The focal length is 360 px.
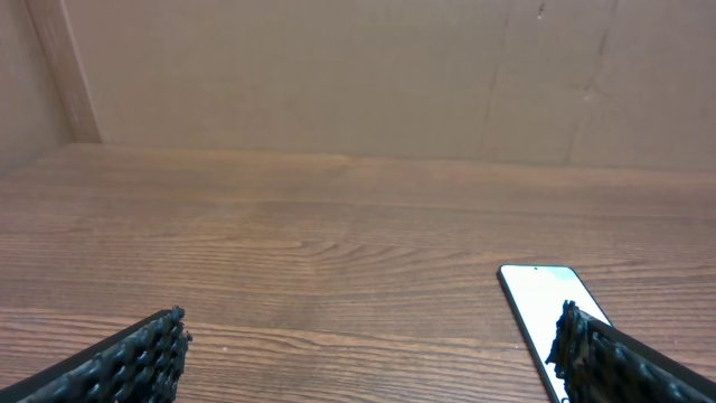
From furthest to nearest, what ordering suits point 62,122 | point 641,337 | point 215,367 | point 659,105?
point 62,122
point 659,105
point 641,337
point 215,367

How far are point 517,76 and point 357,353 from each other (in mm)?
473

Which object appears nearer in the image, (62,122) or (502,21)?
(502,21)

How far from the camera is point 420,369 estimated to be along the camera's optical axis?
0.272 meters

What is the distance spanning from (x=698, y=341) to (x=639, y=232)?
168 millimetres

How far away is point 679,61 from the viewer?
1.720ft

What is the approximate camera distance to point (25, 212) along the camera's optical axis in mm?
448

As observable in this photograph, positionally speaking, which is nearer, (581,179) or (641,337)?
(641,337)

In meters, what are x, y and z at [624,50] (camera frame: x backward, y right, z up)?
(-0.523, 0.387, 0.220)

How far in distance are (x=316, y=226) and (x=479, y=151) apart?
326 mm

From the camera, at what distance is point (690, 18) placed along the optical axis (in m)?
0.499

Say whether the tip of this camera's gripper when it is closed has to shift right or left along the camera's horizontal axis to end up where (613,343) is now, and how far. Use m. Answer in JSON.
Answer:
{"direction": "right", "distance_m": 0.052}

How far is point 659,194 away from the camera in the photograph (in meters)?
0.520

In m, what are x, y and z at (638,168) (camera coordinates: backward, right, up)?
(-0.596, 0.463, 0.056)

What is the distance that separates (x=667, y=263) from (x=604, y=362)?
0.426 meters

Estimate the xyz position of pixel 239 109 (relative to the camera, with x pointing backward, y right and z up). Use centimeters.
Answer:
(-60.3, -19.8, 15.5)

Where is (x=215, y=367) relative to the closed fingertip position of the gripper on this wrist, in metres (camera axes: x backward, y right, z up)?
(-0.174, -0.106, -0.089)

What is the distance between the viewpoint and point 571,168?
0.591 m

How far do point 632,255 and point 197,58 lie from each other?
64.8 cm

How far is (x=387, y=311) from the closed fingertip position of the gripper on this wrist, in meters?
0.235

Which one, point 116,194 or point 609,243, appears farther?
point 116,194

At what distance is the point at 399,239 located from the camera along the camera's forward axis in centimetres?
41.6

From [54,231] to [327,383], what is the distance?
37.5 cm

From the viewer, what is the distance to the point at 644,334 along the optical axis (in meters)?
0.304

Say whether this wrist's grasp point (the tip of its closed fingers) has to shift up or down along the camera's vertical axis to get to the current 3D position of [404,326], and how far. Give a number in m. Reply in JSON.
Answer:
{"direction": "down", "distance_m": 0.071}

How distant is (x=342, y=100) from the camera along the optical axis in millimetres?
583

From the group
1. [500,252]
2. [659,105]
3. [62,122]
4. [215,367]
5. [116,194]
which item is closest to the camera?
[215,367]
